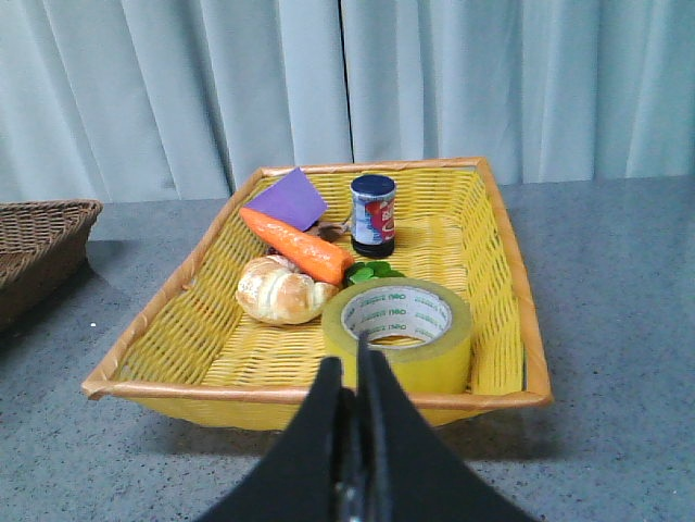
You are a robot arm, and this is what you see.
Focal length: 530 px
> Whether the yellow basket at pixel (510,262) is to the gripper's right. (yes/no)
Yes.
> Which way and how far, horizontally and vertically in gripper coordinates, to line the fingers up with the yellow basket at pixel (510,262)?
Right: 125 mm, then down: 86 mm.
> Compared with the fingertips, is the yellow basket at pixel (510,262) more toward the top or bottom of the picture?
Top.
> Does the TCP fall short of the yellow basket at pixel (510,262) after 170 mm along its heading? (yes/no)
Yes.
